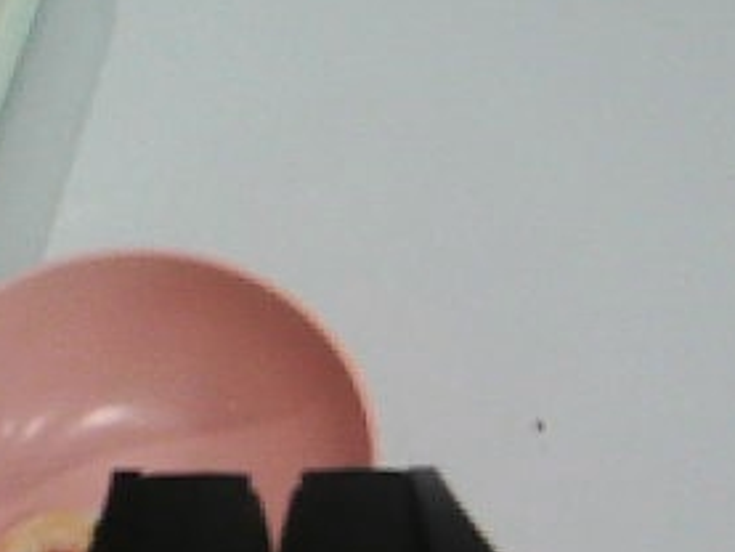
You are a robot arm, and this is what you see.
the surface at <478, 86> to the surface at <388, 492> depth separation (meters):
0.402
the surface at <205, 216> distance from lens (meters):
0.465
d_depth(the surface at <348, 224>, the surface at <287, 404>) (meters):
0.079
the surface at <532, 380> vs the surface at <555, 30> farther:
surface at <555, 30>
